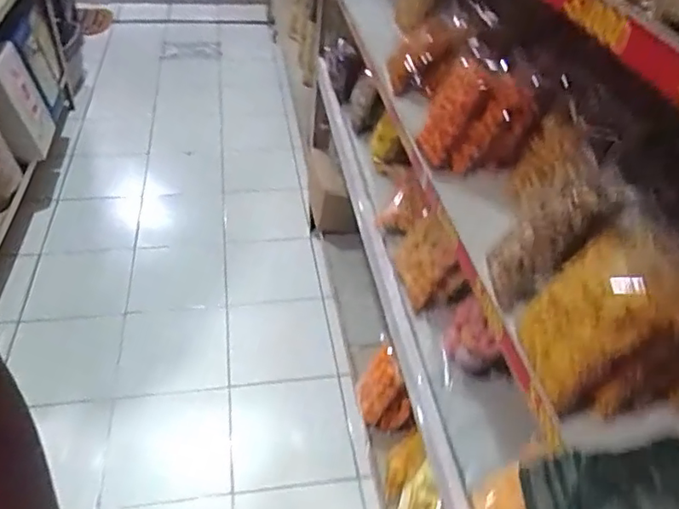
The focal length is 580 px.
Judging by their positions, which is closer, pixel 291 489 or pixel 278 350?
pixel 291 489

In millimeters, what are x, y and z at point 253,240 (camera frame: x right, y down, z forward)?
(-317, -52, 2121)

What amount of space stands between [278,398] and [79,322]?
0.664 metres

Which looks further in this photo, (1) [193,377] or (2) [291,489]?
(1) [193,377]

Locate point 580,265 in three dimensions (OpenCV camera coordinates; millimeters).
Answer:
(211, 9, 506)

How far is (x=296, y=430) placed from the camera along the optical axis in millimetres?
1740

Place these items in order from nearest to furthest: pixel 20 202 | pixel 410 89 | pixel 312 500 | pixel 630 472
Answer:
pixel 630 472 → pixel 410 89 → pixel 312 500 → pixel 20 202

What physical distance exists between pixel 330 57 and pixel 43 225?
1180 millimetres

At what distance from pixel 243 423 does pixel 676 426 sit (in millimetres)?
1480

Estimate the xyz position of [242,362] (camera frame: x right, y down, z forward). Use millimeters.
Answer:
(-339, 376, 2016)

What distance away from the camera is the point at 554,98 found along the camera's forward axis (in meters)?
0.739

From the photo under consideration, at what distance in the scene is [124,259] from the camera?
1.977 m

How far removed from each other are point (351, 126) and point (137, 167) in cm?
116.5

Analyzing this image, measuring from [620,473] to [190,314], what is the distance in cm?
147.3

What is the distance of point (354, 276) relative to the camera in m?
1.700

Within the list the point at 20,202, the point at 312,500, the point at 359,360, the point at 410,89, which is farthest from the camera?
the point at 20,202

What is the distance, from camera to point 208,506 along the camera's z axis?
1.319 metres

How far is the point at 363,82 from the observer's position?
1.298m

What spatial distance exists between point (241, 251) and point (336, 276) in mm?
545

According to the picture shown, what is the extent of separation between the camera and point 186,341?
1714 millimetres

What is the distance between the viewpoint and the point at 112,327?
69.87 inches

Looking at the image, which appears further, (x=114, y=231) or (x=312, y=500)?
(x=114, y=231)

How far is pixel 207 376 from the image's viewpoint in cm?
158.3
